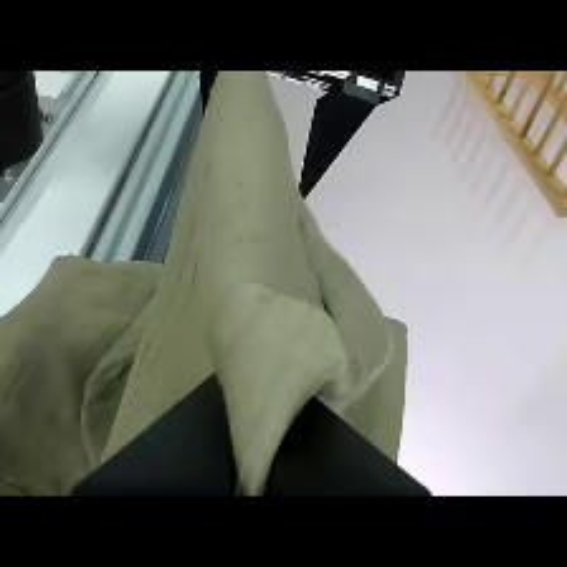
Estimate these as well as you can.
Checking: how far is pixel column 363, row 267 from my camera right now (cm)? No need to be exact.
Around 53 cm
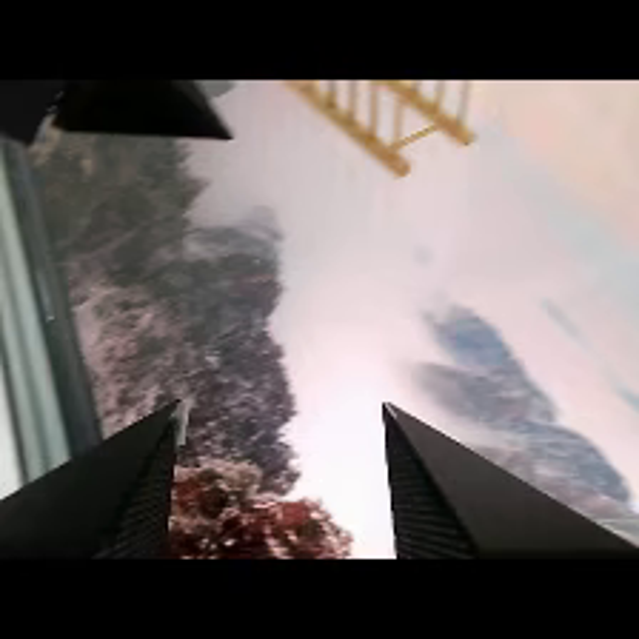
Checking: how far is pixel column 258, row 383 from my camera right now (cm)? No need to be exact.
Around 59 cm
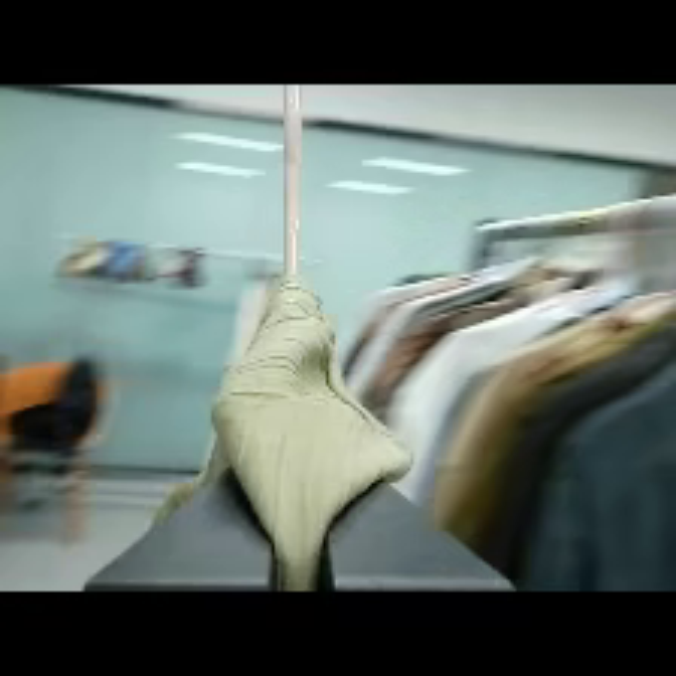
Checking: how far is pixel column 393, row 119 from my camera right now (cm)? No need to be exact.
Around 320 cm
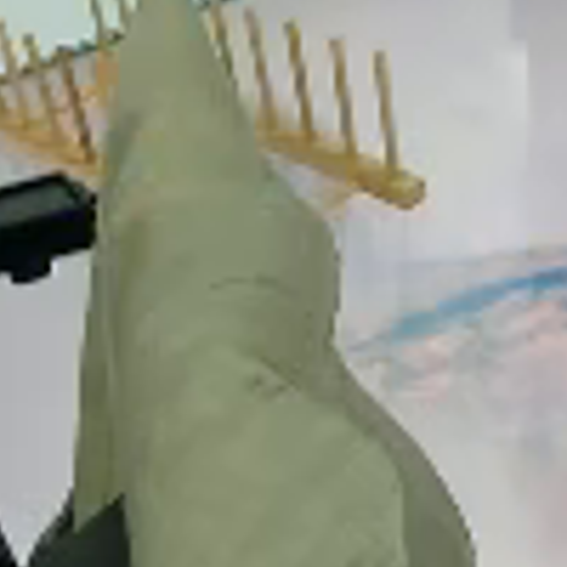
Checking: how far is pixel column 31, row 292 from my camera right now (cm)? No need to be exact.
Around 82 cm
